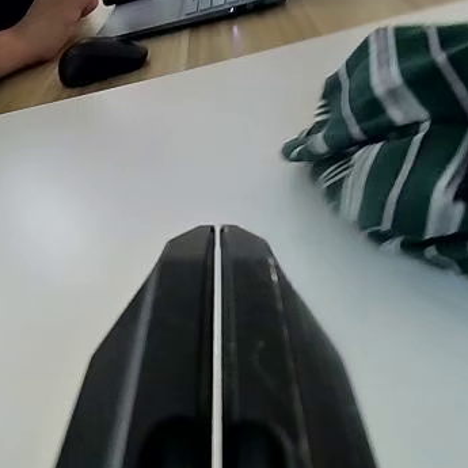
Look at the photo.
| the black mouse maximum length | 9.3 cm |
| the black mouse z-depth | 44.1 cm |
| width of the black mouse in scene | 4.7 cm |
